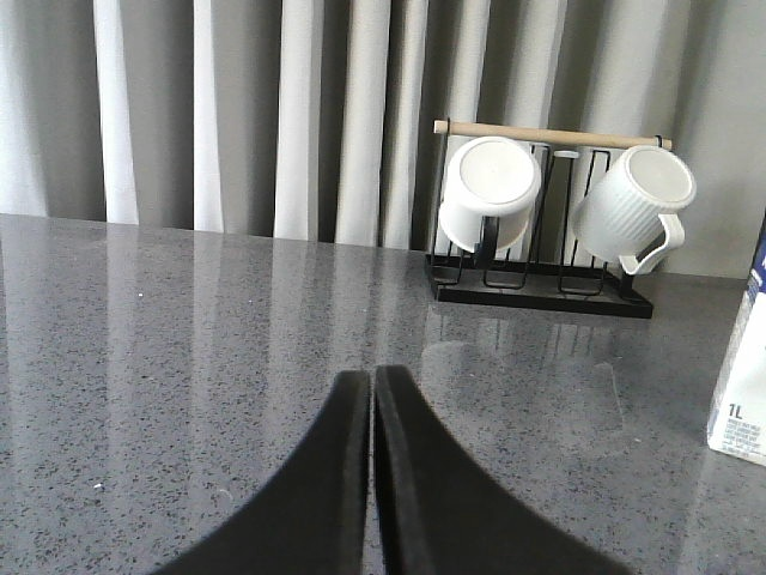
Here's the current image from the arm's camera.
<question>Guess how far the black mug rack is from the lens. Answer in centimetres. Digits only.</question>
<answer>65.9</answer>
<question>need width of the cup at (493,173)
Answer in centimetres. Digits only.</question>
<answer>8.5</answer>
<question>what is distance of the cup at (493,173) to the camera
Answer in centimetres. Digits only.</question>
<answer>55.3</answer>
